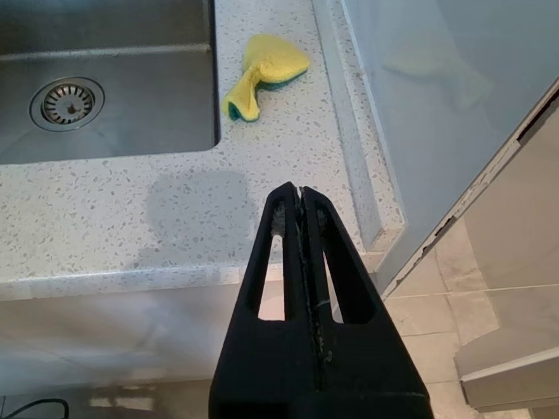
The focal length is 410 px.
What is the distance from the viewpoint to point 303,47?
363 millimetres

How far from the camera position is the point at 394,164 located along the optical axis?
249 millimetres

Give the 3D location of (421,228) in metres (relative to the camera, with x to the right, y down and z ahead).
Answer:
(0.077, 0.010, 0.224)

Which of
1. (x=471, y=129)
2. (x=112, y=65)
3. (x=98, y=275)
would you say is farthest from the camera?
(x=112, y=65)

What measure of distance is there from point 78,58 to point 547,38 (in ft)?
1.659

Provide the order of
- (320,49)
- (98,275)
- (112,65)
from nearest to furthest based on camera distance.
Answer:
(98,275) < (320,49) < (112,65)

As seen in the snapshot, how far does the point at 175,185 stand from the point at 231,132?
0.062m

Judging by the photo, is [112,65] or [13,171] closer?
[13,171]

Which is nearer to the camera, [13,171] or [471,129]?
[471,129]

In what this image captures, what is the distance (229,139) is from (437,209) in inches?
6.53

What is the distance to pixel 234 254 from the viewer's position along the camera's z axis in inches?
10.45

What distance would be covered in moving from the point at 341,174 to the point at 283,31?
163 mm

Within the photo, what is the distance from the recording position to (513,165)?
17.0 centimetres

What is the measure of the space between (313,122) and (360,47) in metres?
0.063

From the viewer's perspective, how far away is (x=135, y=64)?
50.1cm

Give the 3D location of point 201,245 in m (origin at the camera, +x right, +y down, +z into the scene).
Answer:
(-0.052, 0.024, 0.268)

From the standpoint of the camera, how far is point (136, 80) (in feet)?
1.650

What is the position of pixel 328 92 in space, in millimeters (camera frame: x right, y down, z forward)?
(39, -96, 336)

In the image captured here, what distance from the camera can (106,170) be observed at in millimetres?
293

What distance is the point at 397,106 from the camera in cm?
24.1

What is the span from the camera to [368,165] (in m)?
0.257

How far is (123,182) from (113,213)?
2.5cm

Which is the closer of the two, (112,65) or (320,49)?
(320,49)
